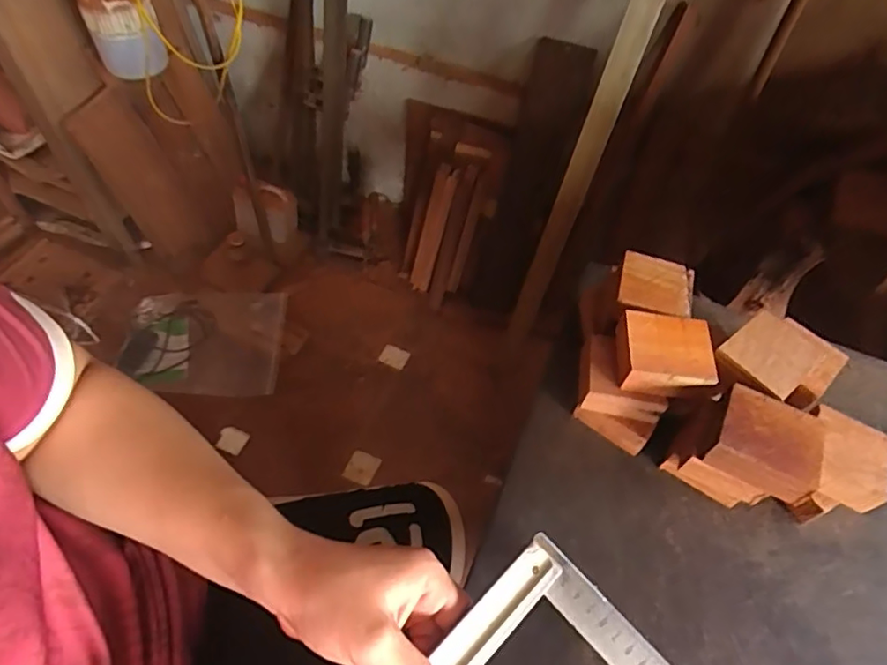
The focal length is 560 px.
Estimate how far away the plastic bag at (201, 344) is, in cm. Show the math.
Edge pixels: (122, 345), (281, 348)
Actual span ≈ 41.2 cm
Span in the image = √((281 - 122)² + (348 - 345)²) = 159 px
Depth = focal length · actual span / span in the image = 560 · 41.2 / 159 = 145.1 cm
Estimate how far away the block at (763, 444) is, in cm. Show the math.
Edge pixels: (721, 425), (821, 469)
Actual span ≈ 7.4 cm
Span in the image = √((821 - 721)² + (469 - 425)²) = 109 px
Depth = focal length · actual span / span in the image = 560 · 7.4 / 109 = 38.0 cm
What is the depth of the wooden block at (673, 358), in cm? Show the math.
Edge pixels: (615, 352), (714, 352)
Actual span ≈ 7.3 cm
Span in the image = 714 - 615 = 99 px
Depth = focal length · actual span / span in the image = 560 · 7.3 / 99 = 41.3 cm
